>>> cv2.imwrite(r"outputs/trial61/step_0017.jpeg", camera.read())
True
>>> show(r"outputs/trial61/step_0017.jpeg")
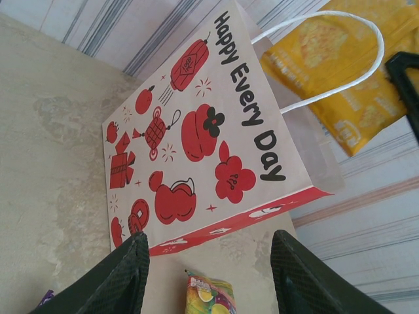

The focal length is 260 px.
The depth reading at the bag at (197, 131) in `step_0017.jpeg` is 25.6 centimetres.
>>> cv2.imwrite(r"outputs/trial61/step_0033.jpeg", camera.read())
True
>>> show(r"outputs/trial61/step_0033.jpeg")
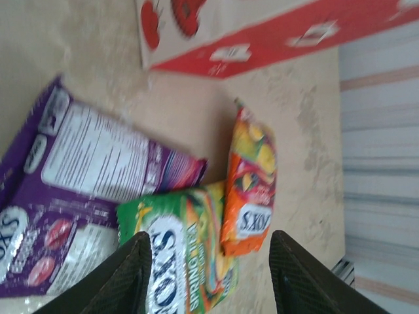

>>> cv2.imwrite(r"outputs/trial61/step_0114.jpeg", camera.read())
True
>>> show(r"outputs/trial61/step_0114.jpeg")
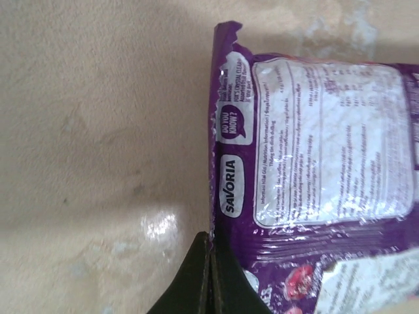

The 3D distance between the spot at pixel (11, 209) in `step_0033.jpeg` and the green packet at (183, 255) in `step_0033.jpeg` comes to 11.8 centimetres.
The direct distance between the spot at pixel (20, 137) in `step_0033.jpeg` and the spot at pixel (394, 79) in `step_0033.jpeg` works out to 73.0 centimetres.
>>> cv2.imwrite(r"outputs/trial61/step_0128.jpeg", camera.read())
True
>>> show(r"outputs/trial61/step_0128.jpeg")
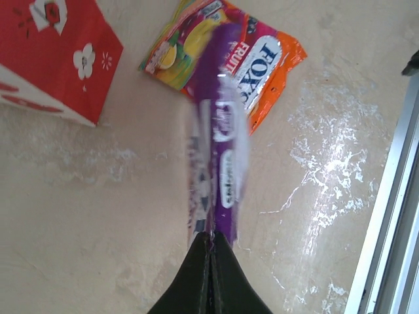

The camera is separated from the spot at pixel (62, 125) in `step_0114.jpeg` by 9.1 centimetres.
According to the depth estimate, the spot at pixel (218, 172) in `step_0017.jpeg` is 23.0 centimetres from the camera.
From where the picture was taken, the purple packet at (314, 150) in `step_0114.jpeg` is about 8.4 centimetres away.
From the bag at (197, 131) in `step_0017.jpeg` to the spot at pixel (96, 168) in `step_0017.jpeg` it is 18.8 centimetres.
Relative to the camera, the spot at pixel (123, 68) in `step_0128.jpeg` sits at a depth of 32.2 centimetres.
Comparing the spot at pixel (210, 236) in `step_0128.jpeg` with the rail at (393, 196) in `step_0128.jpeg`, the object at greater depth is the rail at (393, 196) in `step_0128.jpeg`.
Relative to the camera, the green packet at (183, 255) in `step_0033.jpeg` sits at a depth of 20.0 centimetres.
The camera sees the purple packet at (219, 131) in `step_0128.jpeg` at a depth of 8.6 centimetres.
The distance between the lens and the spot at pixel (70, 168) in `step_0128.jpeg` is 30.8 centimetres.
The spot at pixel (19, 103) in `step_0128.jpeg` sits 23.9 centimetres from the camera.
